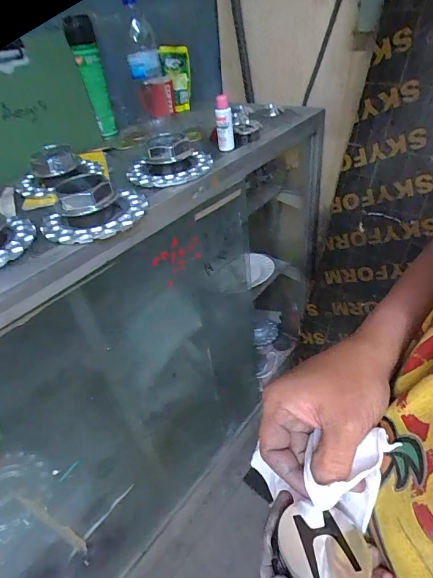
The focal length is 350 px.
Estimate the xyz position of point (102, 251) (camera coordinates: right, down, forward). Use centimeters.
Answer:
(-16.9, -5.5, 52.4)

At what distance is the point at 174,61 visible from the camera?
917mm

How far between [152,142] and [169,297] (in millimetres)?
292

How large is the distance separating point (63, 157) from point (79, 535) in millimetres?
758

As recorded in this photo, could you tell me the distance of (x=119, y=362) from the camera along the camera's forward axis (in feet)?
2.21

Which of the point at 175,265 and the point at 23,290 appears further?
the point at 175,265

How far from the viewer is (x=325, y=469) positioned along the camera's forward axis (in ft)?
0.76

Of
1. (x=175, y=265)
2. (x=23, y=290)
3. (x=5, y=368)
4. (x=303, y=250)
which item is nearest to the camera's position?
(x=23, y=290)

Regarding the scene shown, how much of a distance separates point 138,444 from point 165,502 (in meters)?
0.30

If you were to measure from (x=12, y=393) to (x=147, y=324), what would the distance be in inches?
10.08

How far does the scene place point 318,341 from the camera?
3.594 feet

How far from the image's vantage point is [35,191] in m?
0.65

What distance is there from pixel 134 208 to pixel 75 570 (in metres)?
0.77

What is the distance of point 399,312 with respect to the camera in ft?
0.99

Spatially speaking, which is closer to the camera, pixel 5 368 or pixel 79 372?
pixel 5 368

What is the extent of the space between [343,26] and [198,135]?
1.444 ft

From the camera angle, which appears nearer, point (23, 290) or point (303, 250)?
point (23, 290)

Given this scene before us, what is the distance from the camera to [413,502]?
0.692 feet

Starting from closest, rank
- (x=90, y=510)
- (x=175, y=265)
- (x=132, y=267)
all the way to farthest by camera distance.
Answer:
(x=132, y=267) → (x=175, y=265) → (x=90, y=510)

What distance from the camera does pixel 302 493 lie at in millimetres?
247

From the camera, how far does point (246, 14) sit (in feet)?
2.82

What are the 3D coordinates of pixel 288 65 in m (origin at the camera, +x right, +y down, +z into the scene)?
(0.199, -0.618, 0.977)

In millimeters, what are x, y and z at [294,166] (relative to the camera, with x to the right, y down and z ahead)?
(218, -342, 989)
